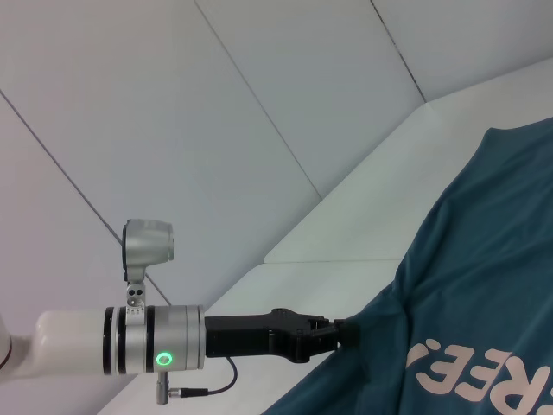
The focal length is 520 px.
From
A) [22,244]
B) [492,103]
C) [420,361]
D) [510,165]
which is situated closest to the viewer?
[420,361]

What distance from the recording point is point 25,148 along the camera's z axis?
2.725ft

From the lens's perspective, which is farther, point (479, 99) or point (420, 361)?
point (479, 99)

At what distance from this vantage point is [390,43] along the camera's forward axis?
4.001 feet

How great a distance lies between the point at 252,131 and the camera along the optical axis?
1.036 meters

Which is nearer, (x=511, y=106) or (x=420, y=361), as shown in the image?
(x=420, y=361)

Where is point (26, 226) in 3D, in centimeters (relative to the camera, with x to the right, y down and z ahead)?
(-40.0, 2.7, 82.8)

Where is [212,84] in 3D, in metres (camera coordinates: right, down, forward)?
(-0.130, -0.238, 0.996)

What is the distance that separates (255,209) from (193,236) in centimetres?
13.9

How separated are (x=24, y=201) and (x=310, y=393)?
56.2 centimetres

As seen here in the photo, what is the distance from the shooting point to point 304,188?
109.4cm

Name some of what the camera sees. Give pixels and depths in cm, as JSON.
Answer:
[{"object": "cloth", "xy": [492, 259], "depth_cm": 54.9}]

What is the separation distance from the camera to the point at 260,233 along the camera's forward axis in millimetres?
1035

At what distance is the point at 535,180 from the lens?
0.638 meters

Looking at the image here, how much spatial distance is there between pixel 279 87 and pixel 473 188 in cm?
49.8

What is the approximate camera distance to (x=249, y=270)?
1.014 metres

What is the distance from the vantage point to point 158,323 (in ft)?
1.590

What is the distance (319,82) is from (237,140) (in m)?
0.239
